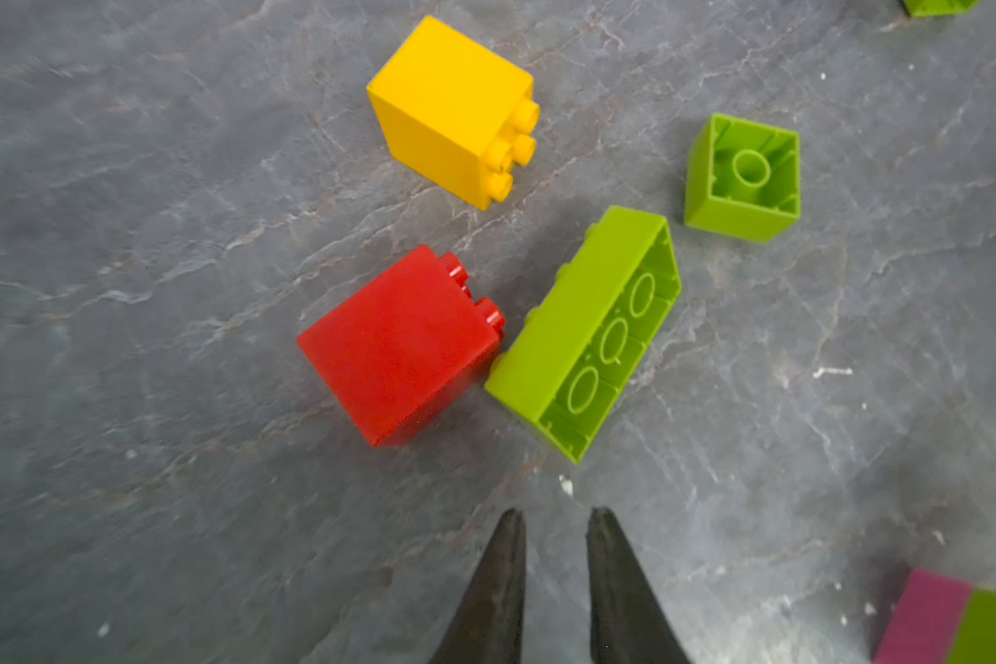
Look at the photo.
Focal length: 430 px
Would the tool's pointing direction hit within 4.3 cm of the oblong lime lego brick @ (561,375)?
Yes.
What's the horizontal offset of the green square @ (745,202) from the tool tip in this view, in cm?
Laterally, the green square @ (745,202) lies away from the gripper tips by 6.5 cm to the right.
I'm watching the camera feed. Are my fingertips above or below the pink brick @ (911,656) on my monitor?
In the picture, the fingertips are above the pink brick @ (911,656).
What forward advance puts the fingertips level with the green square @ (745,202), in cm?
In the gripper's forward direction, the gap from the tips to the green square @ (745,202) measures 8.4 cm.
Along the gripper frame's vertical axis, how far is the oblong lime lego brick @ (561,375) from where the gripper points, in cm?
For the arm to point straight at the oblong lime lego brick @ (561,375), its up/down shift in the gripper's own frame is 2.6 cm up.
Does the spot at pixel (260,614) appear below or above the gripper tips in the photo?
The spot at pixel (260,614) appears below the gripper tips in the photo.
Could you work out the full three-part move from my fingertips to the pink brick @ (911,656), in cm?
Expressed in the hand's own frame, the displacement to the pink brick @ (911,656) is 10.1 cm to the right, 5.0 cm down and 0.4 cm forward.
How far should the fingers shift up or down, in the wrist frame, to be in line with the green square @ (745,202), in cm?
The vertical component of the green square @ (745,202)'s offset from the gripper axis, in the wrist image, is 5.1 cm up.
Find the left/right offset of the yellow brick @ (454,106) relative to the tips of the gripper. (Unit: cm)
The left/right gap between the gripper fingers and the yellow brick @ (454,106) measures 3.0 cm to the left.
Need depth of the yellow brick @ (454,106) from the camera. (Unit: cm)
The range from the camera to the yellow brick @ (454,106) is 12.7 cm.
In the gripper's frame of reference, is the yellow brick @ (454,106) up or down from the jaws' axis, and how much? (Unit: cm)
The up/down offset of the yellow brick @ (454,106) from the tool axis, in gripper coordinates, is 8.0 cm up.
